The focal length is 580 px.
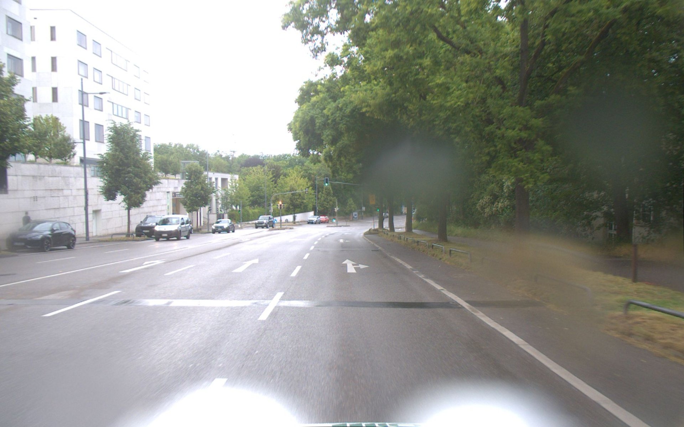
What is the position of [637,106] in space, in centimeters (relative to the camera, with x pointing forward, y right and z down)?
(1624, 819, -278)

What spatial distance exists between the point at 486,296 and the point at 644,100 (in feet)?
31.3

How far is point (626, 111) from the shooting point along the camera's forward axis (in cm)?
1675

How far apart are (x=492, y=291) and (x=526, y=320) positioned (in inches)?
117

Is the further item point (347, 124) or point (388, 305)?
point (347, 124)

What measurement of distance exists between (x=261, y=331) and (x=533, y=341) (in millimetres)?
3587

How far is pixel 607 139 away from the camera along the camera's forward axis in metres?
17.5

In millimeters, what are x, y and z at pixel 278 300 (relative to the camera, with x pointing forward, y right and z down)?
(10984, -1313, 1641)

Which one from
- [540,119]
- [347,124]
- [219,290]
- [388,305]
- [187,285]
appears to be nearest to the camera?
[388,305]

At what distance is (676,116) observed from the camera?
57.1 ft

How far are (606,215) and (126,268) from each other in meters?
18.0

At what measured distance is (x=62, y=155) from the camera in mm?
47279

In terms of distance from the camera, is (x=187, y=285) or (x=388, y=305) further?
(x=187, y=285)

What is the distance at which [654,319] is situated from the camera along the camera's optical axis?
7592 millimetres

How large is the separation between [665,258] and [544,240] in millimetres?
9746

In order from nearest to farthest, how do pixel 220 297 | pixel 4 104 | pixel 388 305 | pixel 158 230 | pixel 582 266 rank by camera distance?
pixel 388 305 → pixel 220 297 → pixel 582 266 → pixel 4 104 → pixel 158 230

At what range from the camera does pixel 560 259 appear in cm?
1939

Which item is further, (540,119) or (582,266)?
(582,266)

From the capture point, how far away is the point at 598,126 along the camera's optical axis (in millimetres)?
17658

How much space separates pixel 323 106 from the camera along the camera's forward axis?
22953mm

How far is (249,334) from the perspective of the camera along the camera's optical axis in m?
7.60

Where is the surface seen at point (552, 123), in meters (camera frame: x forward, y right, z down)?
(17.26, 6.14, -2.48)

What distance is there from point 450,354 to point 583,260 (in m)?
13.6
